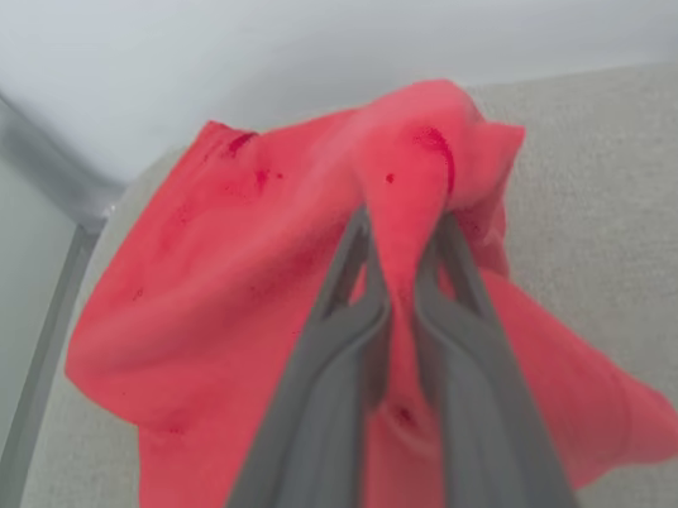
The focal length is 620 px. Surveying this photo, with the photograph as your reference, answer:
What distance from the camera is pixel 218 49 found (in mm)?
590

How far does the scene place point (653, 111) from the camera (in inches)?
13.04

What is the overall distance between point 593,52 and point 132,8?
1.390 feet

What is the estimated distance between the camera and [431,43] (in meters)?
0.553

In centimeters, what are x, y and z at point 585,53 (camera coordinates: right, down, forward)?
(23.0, -18.8, 54.2)

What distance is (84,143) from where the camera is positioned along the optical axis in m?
0.731

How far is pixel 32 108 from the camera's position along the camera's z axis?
26.95 inches

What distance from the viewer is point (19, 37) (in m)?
0.596

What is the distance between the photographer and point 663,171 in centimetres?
30.5

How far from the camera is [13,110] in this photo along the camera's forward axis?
0.654 meters

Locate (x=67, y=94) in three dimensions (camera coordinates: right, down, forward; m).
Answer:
(-0.278, -0.166, 0.661)

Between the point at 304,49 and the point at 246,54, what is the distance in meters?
0.057

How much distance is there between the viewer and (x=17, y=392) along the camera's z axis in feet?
2.110

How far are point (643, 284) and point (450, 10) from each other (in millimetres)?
338

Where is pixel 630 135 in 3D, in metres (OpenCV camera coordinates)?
(0.163, -0.066, 0.325)

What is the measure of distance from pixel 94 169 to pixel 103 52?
0.647ft
